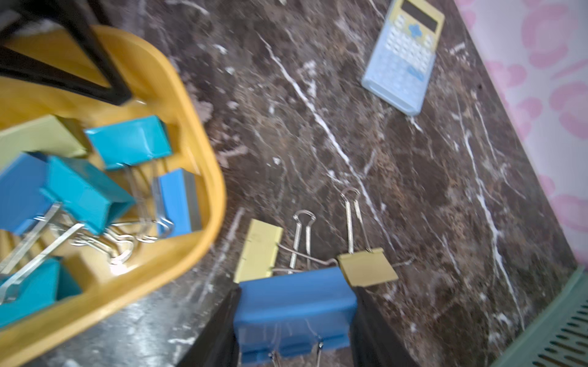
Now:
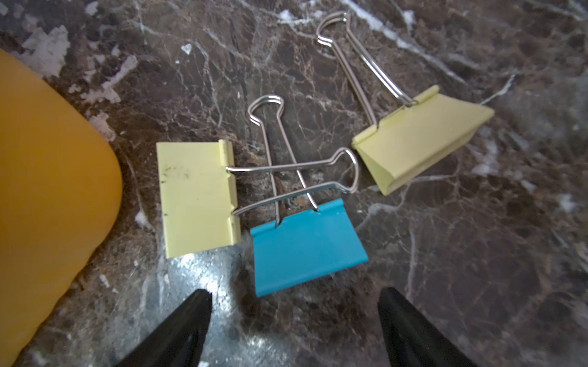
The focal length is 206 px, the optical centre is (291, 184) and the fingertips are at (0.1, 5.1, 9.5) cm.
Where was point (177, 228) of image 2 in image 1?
[246, 268]
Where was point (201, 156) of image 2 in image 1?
[268, 233]
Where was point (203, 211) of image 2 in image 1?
[260, 263]
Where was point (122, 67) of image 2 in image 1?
[236, 149]
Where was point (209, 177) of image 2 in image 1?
[268, 245]
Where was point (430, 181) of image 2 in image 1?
[365, 292]
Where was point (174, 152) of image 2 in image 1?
[259, 226]
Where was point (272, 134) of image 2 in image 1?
[302, 231]
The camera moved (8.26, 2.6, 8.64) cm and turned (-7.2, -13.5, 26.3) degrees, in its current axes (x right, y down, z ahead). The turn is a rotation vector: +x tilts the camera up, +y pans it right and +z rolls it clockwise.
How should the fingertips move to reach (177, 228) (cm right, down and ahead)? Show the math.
Same point in image 1: (246, 268)
Lens distortion: small
Corrected for the turn = (246, 268) rotated by (7.2, 13.5, -26.3) degrees = (329, 240)
Shift in x = 329 - 177 = 152 px
Pixels from centre = 329 - 291 = 38 px
Depth = (focal length * move right - pixels from centre * move ahead) / shift = (206 * 8.26 - 38 * 8.64) / 152 = (1701.56 - 328.32) / 152 = 1373.24 / 152 = 9.0 cm
Right of the camera = (x - centre x) * depth / focal length = (177 - 291) * 9.0 / 206 = -5.0 cm
Down from the camera = (y - centre y) * depth / focal length = (228 - 184) * 9.0 / 206 = 1.9 cm
Offset = (right, down, depth) - fingertips = (-5.0, 1.9, 9.0) - (0.1, 5.1, 9.5) = (-5.1, -3.2, -0.5) cm
Between the fingers? no
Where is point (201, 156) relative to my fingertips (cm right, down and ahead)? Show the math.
Same point in image 1: (268, 233)
Lens distortion: small
Corrected for the turn = (268, 233) rotated by (7.2, 13.5, -26.3) degrees = (333, 202)
Shift in x = 333 - 201 = 132 px
Pixels from centre = 333 - 291 = 42 px
Depth = (focal length * move right - pixels from centre * move ahead) / shift = (206 * 8.26 - 42 * 8.64) / 132 = (1701.56 - 362.88) / 132 = 1338.68 / 132 = 10.1 cm
Right of the camera = (x - centre x) * depth / focal length = (201 - 291) * 10.1 / 206 = -4.4 cm
Down from the camera = (y - centre y) * depth / focal length = (156 - 184) * 10.1 / 206 = -1.4 cm
Offset = (right, down, depth) - fingertips = (-4.4, -1.4, 10.1) - (0.1, 5.1, 9.5) = (-4.5, -6.5, 0.6) cm
Between the fingers? no
